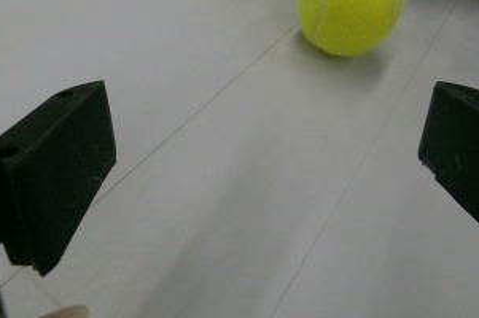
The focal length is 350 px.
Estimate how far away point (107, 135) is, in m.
0.092
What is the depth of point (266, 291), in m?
0.146
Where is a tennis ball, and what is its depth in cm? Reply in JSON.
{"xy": [349, 3], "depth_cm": 20.1}
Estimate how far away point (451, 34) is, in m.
0.289
